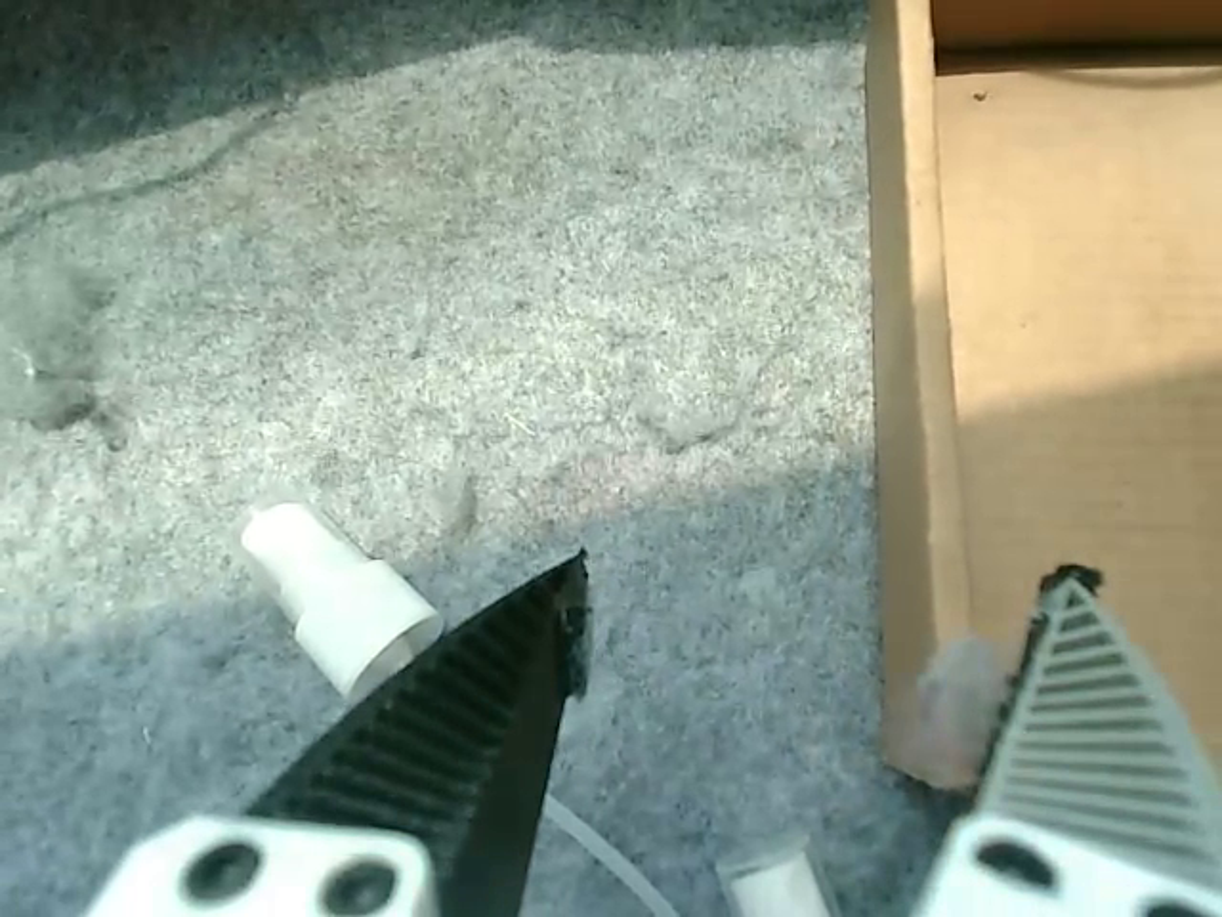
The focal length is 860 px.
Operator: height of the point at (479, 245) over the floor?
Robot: 0.000 m
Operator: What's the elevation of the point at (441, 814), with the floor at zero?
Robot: 0.083 m
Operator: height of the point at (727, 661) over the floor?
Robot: 0.000 m
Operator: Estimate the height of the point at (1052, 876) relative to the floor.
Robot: 0.092 m
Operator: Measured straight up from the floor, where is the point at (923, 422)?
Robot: 0.042 m
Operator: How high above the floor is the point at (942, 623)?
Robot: 0.044 m
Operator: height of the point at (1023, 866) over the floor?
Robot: 0.090 m
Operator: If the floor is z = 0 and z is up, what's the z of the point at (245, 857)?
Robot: 0.093 m
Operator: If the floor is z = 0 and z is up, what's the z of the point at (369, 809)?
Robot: 0.085 m
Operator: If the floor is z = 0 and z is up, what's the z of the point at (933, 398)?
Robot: 0.043 m
